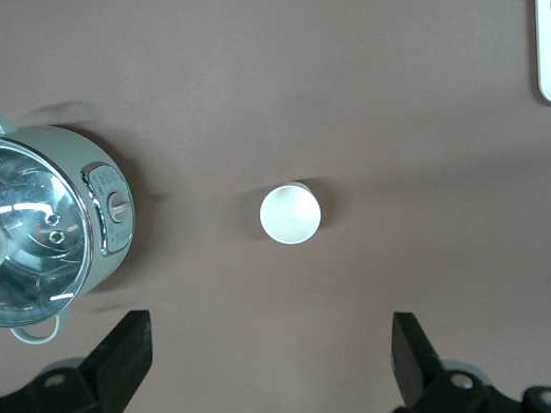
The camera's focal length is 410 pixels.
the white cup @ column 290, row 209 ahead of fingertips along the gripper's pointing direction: 0.37 m.
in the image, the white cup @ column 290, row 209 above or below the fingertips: Above.
